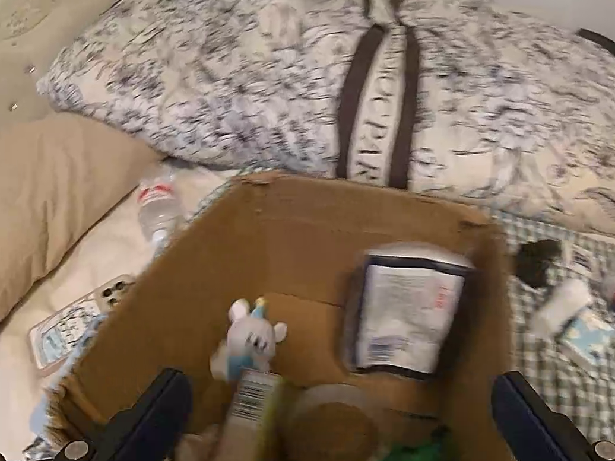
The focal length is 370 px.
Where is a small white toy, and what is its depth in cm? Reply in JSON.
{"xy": [250, 340], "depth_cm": 28.0}
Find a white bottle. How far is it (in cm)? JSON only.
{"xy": [161, 212], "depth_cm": 46.5}
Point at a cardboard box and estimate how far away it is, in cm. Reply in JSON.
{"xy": [283, 238], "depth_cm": 34.9}
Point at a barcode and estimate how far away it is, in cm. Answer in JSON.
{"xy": [250, 399], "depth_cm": 22.5}
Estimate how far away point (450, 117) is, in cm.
50.3
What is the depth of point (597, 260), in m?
0.462
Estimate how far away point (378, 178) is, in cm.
52.1
